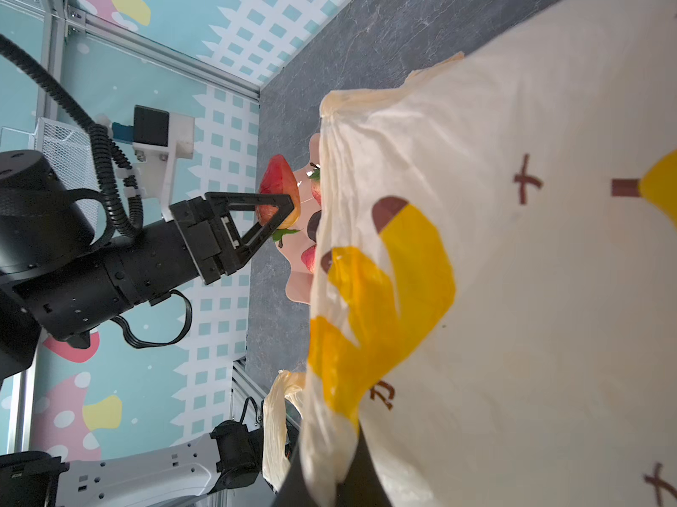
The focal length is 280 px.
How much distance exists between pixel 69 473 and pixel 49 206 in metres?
0.349

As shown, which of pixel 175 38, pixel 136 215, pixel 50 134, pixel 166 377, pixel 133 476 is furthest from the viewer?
pixel 166 377

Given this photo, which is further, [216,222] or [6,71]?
[6,71]

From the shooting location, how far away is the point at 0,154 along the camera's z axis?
0.580 feet

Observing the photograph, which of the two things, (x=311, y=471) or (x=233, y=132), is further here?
(x=233, y=132)

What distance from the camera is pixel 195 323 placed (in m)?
0.739

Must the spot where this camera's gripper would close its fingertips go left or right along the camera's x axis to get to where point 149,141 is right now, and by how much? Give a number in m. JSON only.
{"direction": "left", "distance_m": 0.151}

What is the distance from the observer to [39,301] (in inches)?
7.71

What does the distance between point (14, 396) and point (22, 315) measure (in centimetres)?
54.0

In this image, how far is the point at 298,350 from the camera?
21.76 inches

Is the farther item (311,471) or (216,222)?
(216,222)

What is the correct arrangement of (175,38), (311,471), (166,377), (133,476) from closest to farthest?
(311,471), (133,476), (175,38), (166,377)

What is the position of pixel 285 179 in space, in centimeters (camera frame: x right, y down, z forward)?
(-5.4, -7.1, 28.6)

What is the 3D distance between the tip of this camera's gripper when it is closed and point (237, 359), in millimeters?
806

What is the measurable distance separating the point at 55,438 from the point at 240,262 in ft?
2.250

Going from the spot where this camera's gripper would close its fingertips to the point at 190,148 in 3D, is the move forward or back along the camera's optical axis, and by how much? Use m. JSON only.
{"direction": "forward", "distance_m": 0.149}

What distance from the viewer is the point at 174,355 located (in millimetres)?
712

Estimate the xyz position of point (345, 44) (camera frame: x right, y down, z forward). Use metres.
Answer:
(0.011, -0.332, 0.470)

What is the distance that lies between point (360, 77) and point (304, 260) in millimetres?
285

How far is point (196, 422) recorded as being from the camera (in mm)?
751

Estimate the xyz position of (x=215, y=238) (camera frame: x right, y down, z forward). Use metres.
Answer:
(-0.102, -0.012, 0.232)

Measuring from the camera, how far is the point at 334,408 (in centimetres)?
8.1

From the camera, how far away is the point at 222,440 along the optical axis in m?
0.461

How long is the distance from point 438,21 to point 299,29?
365mm

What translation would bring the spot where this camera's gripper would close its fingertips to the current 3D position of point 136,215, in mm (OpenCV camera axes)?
(-159, -75, 127)

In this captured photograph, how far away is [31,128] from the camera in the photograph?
0.530m

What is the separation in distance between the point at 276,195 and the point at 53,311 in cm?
18.5
